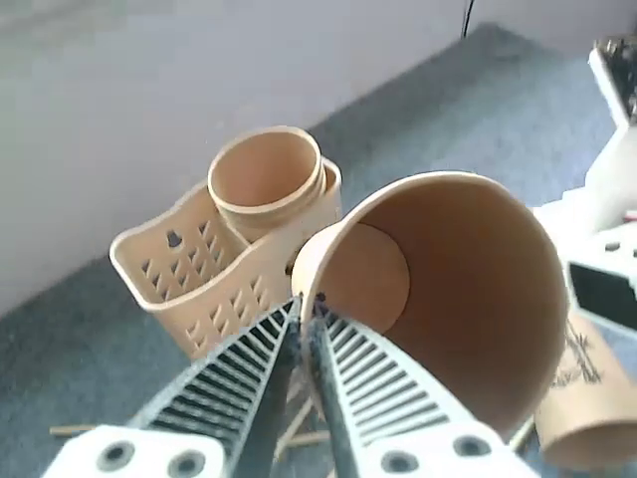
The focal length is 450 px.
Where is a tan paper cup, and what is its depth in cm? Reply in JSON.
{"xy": [266, 176], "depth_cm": 32.7}
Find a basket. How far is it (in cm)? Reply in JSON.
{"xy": [191, 271], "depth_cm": 33.6}
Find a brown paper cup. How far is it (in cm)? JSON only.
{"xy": [587, 412], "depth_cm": 27.0}
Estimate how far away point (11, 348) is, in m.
0.45
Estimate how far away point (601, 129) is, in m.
0.52
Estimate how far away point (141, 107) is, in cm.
45.3
